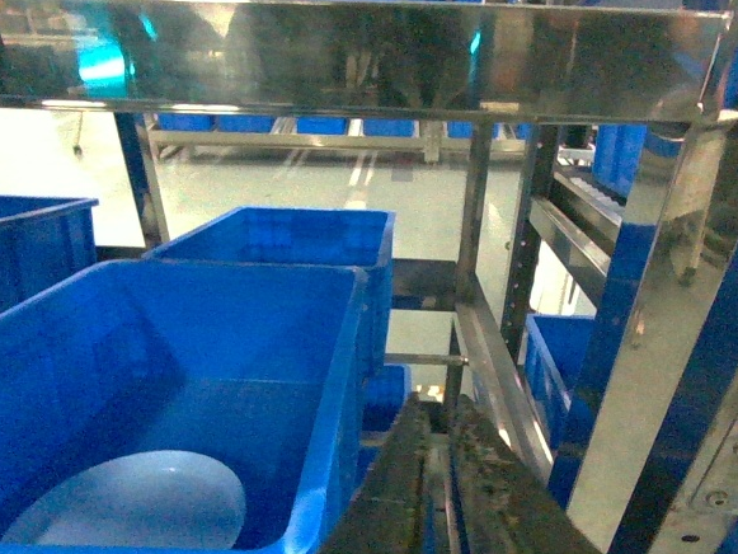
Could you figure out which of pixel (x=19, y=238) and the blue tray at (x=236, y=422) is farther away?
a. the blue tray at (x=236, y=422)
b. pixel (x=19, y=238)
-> b. pixel (x=19, y=238)
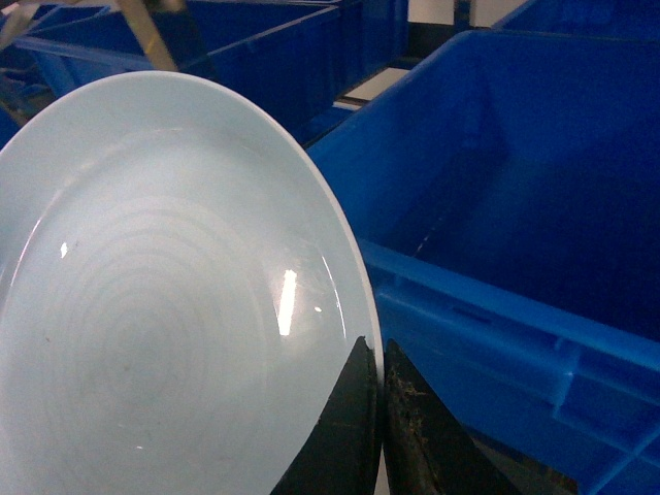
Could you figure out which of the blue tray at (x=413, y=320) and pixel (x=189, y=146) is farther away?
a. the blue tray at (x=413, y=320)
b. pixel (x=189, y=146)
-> a. the blue tray at (x=413, y=320)
